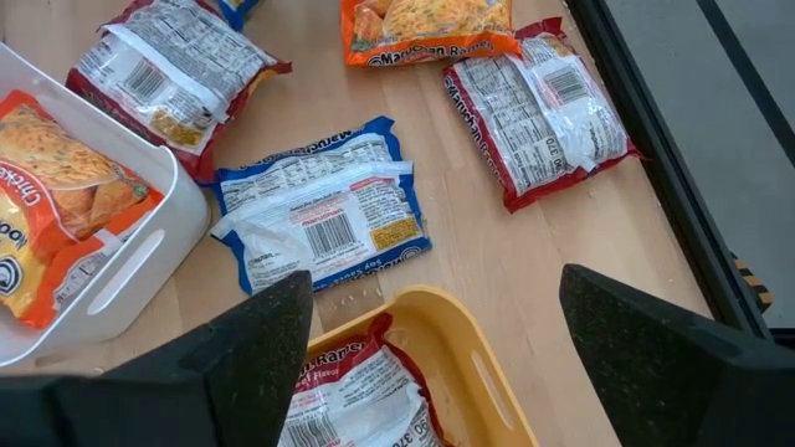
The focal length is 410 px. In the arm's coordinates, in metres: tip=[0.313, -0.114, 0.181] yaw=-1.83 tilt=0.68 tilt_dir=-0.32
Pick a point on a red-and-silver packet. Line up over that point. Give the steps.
Red-and-silver packet: at (349, 397)
Where the gripper would land: (398, 330)
Offset right in the picture ≈ -0.030 m
Offset up in the picture ≈ -0.040 m
Picture right, in the arm's axes = (cos(yaw), sin(yaw)) = (cos(-1.83), sin(-1.83)) = (-0.256, -0.967)
Picture up, in the arm's axes = (-sin(yaw), cos(yaw)) = (0.967, -0.256)
Move = offset right × picture right + offset up × picture up = -0.030 × (-0.256, -0.967) + (-0.040) × (0.967, -0.256) = (-0.031, 0.039) m
New position = tip + move = (0.313, -0.114) + (-0.031, 0.039) = (0.282, -0.075) m
Length of the move = √((-0.031)² + 0.039²) = 0.050 m
Lined up to begin with (within 0.02 m)? 0.050 ≥ 0.02, so no
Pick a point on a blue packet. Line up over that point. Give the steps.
Blue packet: at (321, 211)
Where the gripper would land: (398, 330)
Offset right in the picture ≈ -0.054 m
Offset up in the picture ≈ 0.076 m
Picture right, in the arm's axes = (cos(yaw), sin(yaw)) = (cos(-1.83), sin(-1.83)) = (-0.256, -0.967)
Picture up, in the arm's axes = (-sin(yaw), cos(yaw)) = (0.967, -0.256)
Move = offset right × picture right + offset up × picture up = -0.054 × (-0.256, -0.967) + 0.076 × (0.967, -0.256) = (0.087, 0.033) m
New position = tip + move = (0.313, -0.114) + (0.087, 0.033) = (0.400, -0.081) m
Length of the move = √(0.087² + 0.033²) = 0.093 m
Lined up to begin with (within 0.02 m)? 0.093 ≥ 0.02, so no
